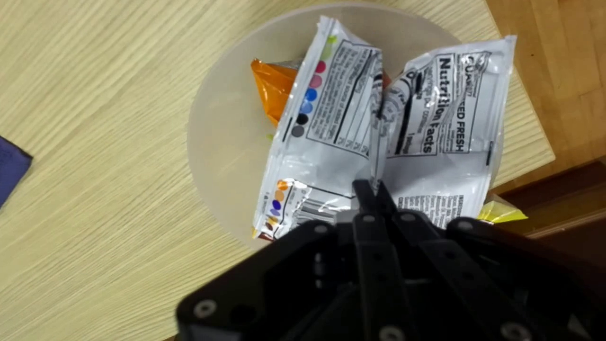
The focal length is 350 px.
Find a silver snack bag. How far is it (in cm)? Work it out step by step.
Position in the image: (327, 165)
Edges: (278, 124), (375, 148)
Size in the image = sqrt((375 - 278)**2 + (148 - 124)**2) = 100 px
Real size ~ 4.7 cm
Distance from the camera = focal length * real size / size in the image = 350 * 4.7 / 100 = 16.4 cm
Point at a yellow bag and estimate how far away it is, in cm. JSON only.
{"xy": [501, 211], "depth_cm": 22.5}
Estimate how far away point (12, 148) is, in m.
0.34
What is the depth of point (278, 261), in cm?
10.4
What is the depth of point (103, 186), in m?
0.36
